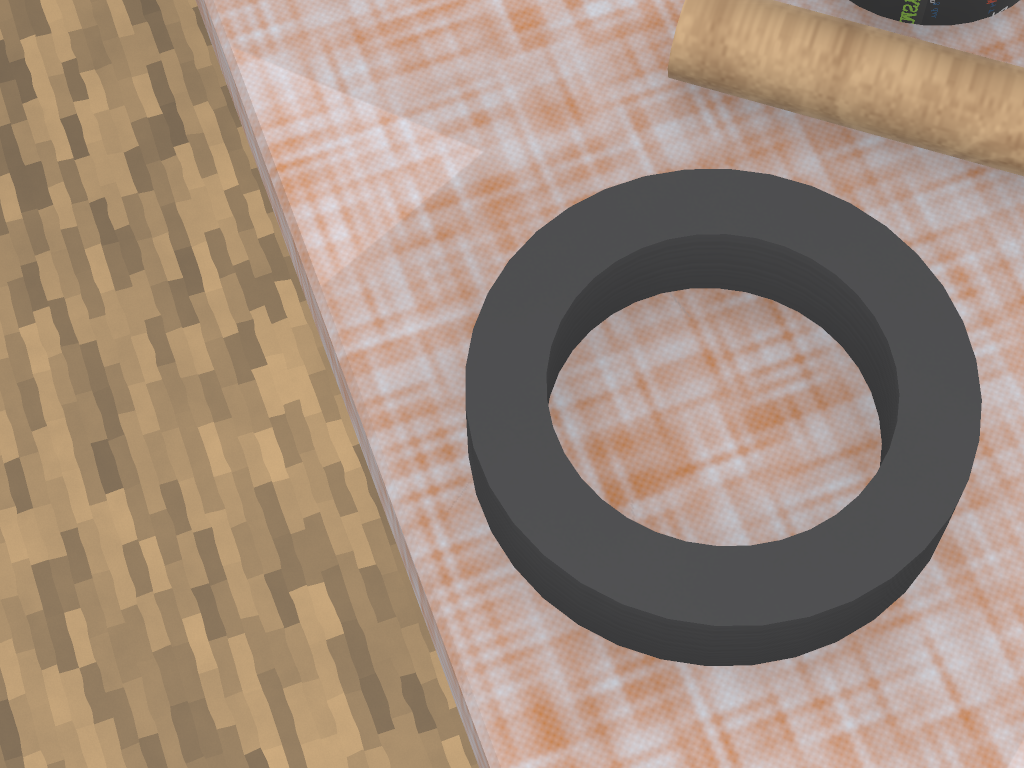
(1) the point at [918, 414] further than 12 inches from cam
(Y/N)
Solution: Y
(2) Depth to the point at [871, 338], please. Answer in inches. Number only.
Solution: 17.5
(3) Depth check: which is nearer the camera, the point at [642, 511] or the point at [46, 78]?
Solution: point at [642, 511]
